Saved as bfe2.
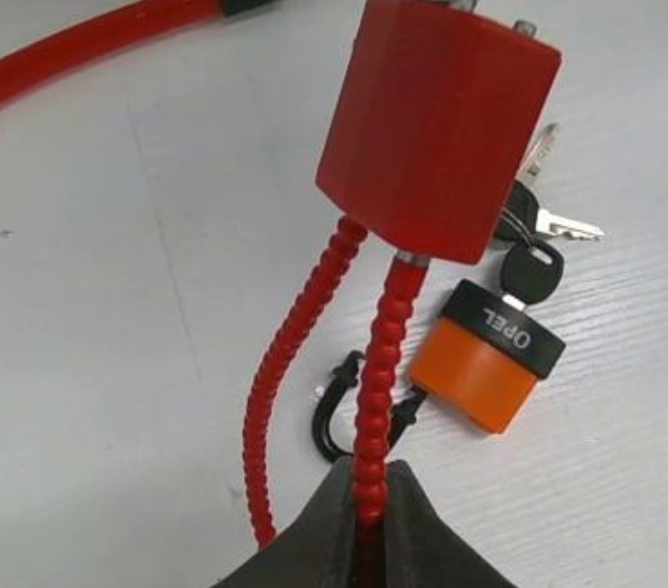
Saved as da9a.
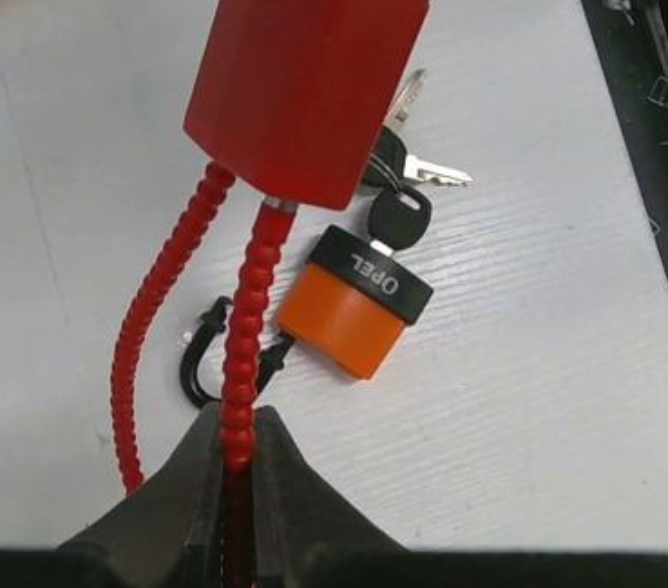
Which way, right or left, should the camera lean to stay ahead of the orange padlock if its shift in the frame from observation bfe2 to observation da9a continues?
left
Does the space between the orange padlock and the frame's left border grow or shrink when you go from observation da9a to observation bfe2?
grow
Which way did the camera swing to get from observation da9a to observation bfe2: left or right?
left
